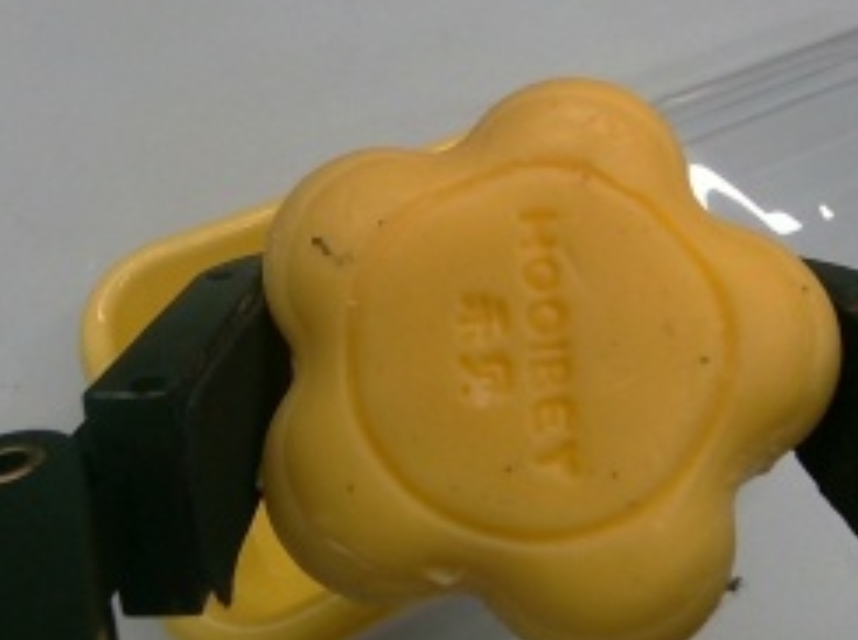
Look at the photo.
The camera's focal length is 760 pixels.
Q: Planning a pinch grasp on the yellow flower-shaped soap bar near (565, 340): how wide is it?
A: Approximately 5.1 centimetres
